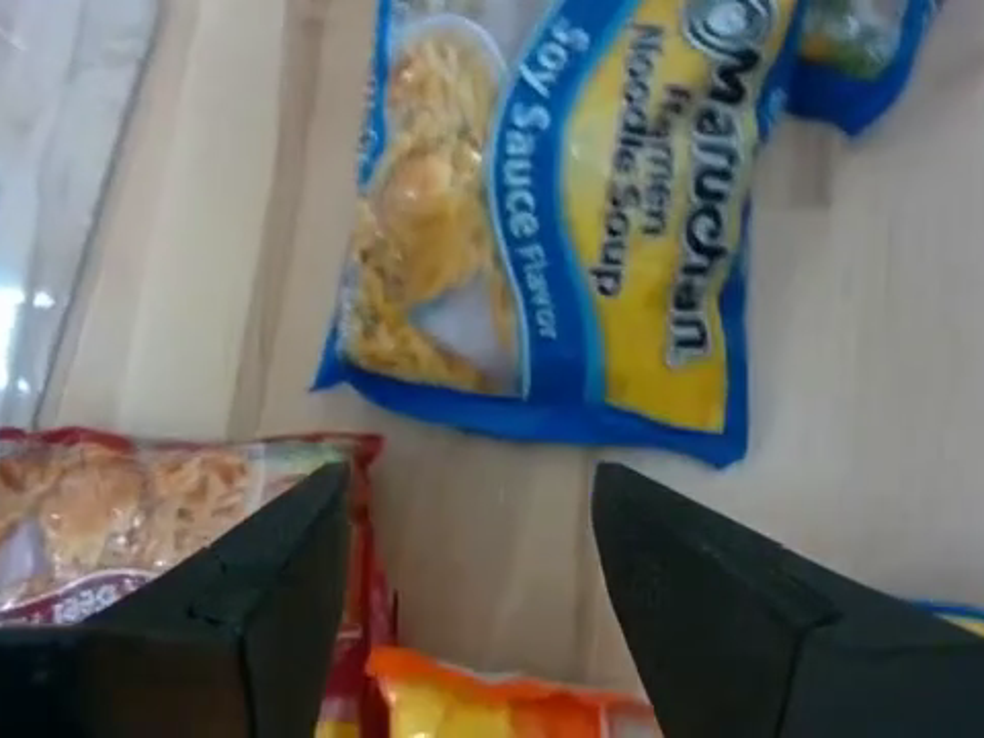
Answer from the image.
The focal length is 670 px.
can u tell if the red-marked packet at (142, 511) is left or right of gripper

Left.

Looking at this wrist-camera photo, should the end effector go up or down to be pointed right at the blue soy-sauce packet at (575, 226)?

Up.

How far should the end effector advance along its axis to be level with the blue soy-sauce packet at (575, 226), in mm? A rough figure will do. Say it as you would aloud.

Seventy-three millimetres.

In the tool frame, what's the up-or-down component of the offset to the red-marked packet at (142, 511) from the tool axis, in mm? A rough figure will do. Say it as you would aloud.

Forty-eight millimetres down.

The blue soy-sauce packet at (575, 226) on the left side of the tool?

No.

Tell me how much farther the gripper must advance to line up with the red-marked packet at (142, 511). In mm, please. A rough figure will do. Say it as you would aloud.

Seventy-one millimetres.

